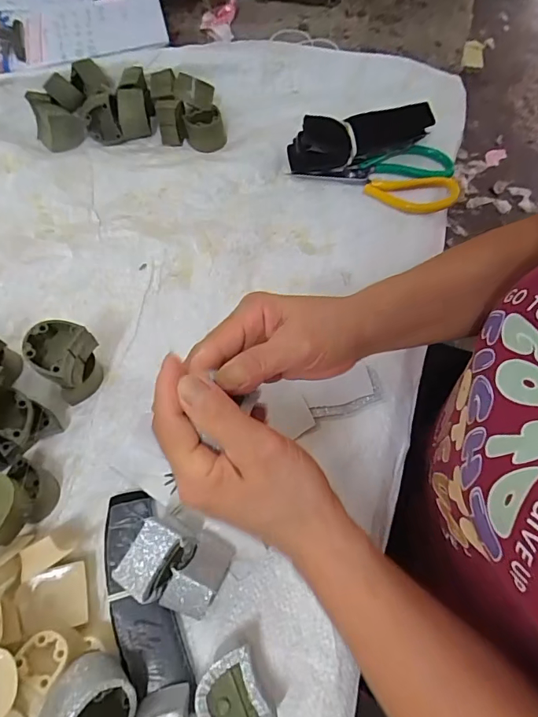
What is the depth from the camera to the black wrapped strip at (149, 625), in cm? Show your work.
Edge pixels: (141, 491), (191, 706)
Real size across the line of sight ≈ 16.5 cm
Size in pixels = sqrt((191 - 141)^2 + (706 - 491)^2) = 221 px
Focal length ≈ 450 px
Depth = focal length * real size / size in pixels = 450 * 16.5 / 221 = 33.6 cm
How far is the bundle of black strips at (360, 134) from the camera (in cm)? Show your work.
Edge pixels: (287, 148), (427, 132)
Real size across the line of sight ≈ 16.2 cm
Size in pixels = sqrt((427 - 287)^2 + (148 - 132)^2) = 141 px
Depth = focal length * real size / size in pixels = 450 * 16.2 / 141 = 51.7 cm
